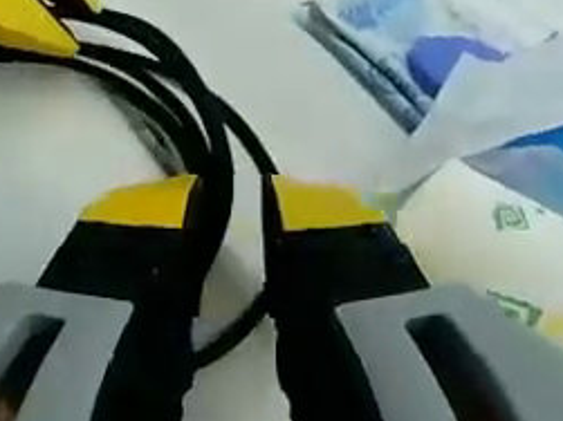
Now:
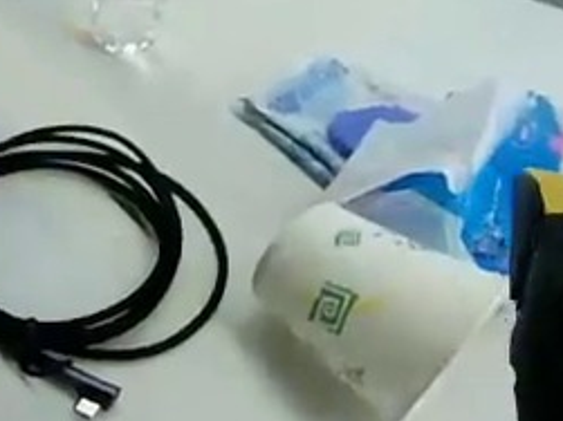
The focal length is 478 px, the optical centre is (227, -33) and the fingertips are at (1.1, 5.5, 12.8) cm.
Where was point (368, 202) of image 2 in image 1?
[496, 157]
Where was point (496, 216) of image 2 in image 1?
out of view
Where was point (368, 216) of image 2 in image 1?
[498, 176]
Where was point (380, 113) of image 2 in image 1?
[463, 45]
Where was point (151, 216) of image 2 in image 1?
[187, 150]
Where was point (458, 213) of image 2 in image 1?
out of view
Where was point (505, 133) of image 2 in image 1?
out of view
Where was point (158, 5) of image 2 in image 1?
out of view
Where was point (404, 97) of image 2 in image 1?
[488, 31]
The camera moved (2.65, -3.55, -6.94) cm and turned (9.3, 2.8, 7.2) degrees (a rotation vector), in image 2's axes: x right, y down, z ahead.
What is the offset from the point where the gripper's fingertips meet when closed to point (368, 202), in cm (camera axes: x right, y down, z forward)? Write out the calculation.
Same point in image 1: (496, 157)
Lens distortion: too large to triangulate
Estimated depth ≈ 19.0 cm
Right of the camera ≈ 6.4 cm
Down from the camera ≈ 10.7 cm
From the fingertips = (right, down, depth) - fingertips = (6.4, 10.7, 19.0) - (1.1, 5.5, 12.8) = (5.3, 5.2, 6.2) cm
Is that point where the fingertips would close? no
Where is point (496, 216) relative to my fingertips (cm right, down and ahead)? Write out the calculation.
Same point in image 1: out of view, so can't triangulate
Estimated depth ≈ 18.5 cm
Right of the camera ≈ 13.3 cm
Down from the camera ≈ 12.3 cm
From the fingertips = (right, down, depth) - fingertips = (13.3, 12.3, 18.5) - (1.1, 5.5, 12.8) = (12.2, 6.8, 5.7) cm
Is that point where the fingertips would close? no
